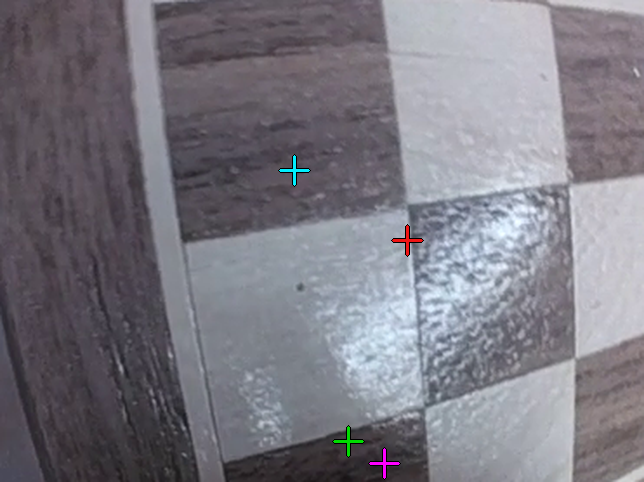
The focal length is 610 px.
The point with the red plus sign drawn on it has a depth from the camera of 9 centimetres.
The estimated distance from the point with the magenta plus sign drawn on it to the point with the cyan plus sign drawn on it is 4 centimetres.
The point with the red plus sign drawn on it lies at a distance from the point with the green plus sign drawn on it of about 3 centimetres.
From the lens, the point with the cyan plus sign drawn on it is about 8 centimetres away.
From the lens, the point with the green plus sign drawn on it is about 8 centimetres away.
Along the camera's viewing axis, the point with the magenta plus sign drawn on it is 9 centimetres out.
